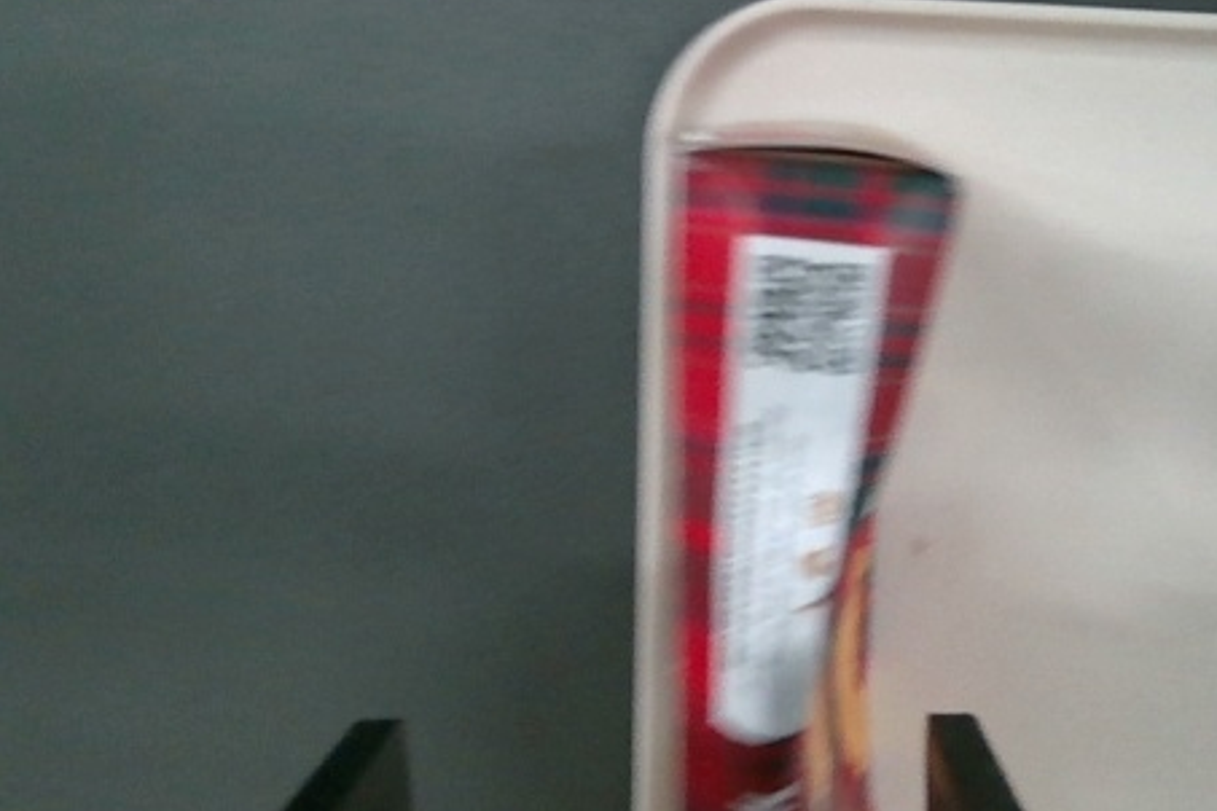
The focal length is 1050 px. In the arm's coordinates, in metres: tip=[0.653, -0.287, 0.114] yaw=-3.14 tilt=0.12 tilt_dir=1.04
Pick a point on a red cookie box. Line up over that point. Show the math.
Red cookie box: at (796, 605)
Where the gripper would land: (658, 736)
Error right in the picture: about 0.021 m
Error up in the picture: about 0.026 m
Picture right, in the arm's axes = (cos(yaw), sin(yaw)) = (cos(-3.14), sin(-3.14)) = (-1.000, -0.002)
Picture up, in the arm's axes = (-sin(yaw), cos(yaw)) = (0.002, -1.000)
Move = error right * picture right + error up * picture up = 0.021 * (-1.000, -0.002) + 0.026 * (0.002, -1.000) = (-0.021, -0.026) m
Target = tip + move = (0.653, -0.287) + (-0.021, -0.026) = (0.632, -0.313) m
Distance to move = sqrt((-0.021)^2 + (-0.026)^2) = 0.033 m
Lined up before the move (within 0.02 m)? 0.033 >= 0.02, so no
